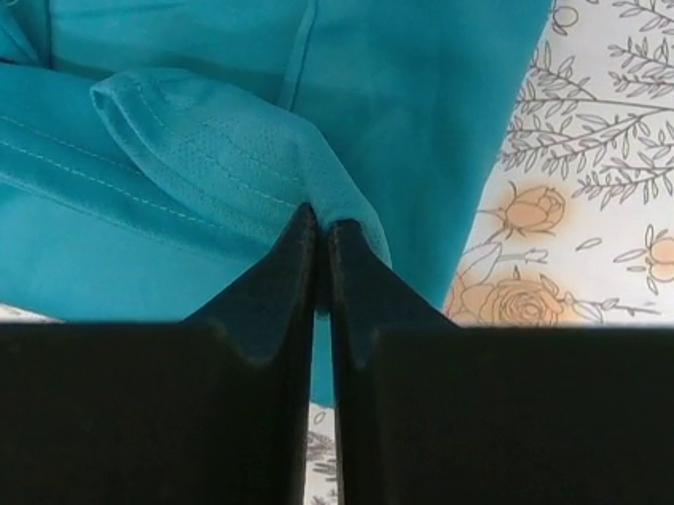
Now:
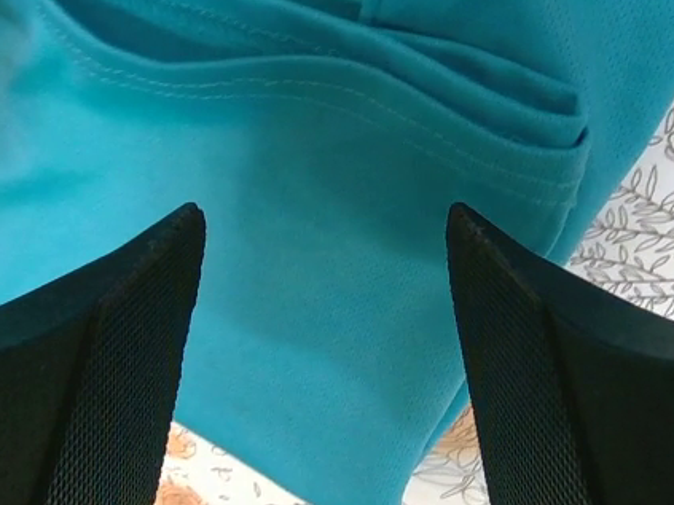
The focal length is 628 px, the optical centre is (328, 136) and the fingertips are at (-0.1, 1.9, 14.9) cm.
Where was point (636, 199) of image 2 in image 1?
[538, 72]
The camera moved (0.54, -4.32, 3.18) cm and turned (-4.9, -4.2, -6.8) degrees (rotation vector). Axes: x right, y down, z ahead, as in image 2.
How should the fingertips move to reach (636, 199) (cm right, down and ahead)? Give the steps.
Same point in image 1: (538, 72)
Lens distortion: small
Without the rotation = (538, 72) rotated by (4.9, 4.2, 6.8) degrees = (603, 44)
Shift in y = 44 - 199 = -155 px
Pixels from centre = 44 - 136 = -92 px
Depth = (focal length · move down - pixels from centre · move ahead) / shift = (628 · (-4.32) - (-92) · 3.18) / (-155) = (-2712.96 - (-292.56)) / (-155) = -2420.4 / (-155) = 15.6 cm
Right of the camera = (x - centre x) · depth / focal length = (636 - 328) · 15.6 / 628 = 7.7 cm
Down from the camera = (y - centre y) · depth / focal length = (199 - 136) · 15.6 / 628 = 1.6 cm
Offset = (right, down, depth) - fingertips = (7.7, 1.6, 15.6) - (-0.1, 1.9, 14.9) = (7.8, -0.3, 0.7) cm
Would the fingertips close on that exact spot? no
